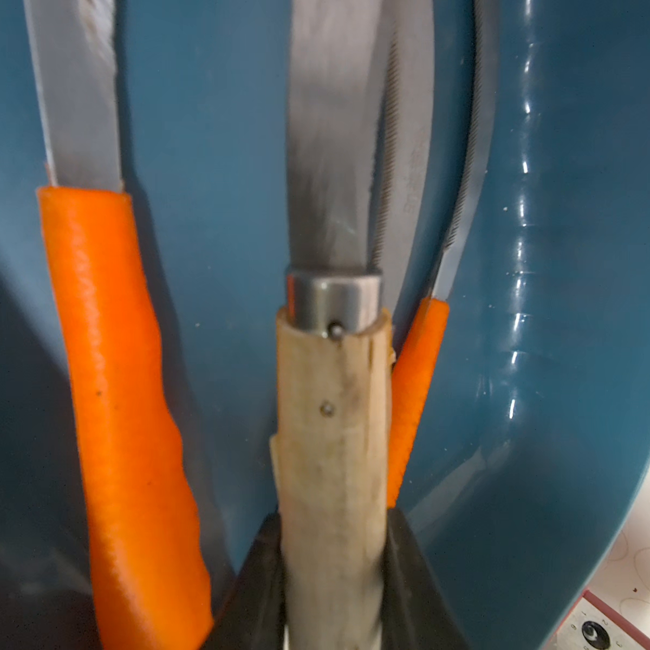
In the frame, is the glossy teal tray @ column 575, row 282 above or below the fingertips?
In the frame, the glossy teal tray @ column 575, row 282 is above the fingertips.
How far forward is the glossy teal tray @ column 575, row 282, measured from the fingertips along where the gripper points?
The approach-axis offset between the TCP and the glossy teal tray @ column 575, row 282 is 3.6in.
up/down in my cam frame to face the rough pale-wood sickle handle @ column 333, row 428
In the camera picture, the vertical way to aim at the rough pale-wood sickle handle @ column 333, row 428 is up.
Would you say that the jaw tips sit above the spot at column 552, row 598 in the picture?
Yes.
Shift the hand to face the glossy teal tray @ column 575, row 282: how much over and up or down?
The lateral and vertical move bringing the gripper in line with the glossy teal tray @ column 575, row 282 is 4.2in right and 1.2in up.
